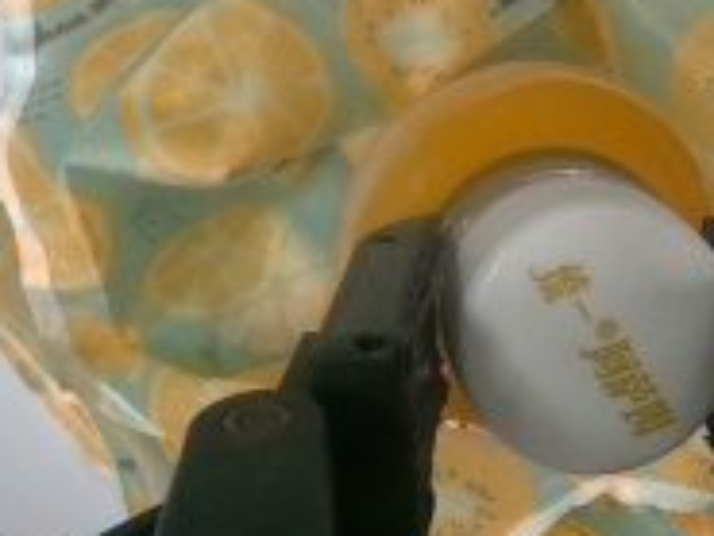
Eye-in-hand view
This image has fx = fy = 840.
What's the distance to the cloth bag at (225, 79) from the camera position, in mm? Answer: 193 millimeters
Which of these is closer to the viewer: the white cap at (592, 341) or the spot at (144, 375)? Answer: the white cap at (592, 341)
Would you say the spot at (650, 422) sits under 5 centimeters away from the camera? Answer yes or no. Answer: no
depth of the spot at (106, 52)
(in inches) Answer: 8.2 inches
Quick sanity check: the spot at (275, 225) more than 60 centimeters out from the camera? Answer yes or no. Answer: no
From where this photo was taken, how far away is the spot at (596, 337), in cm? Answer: 8.9 centimeters
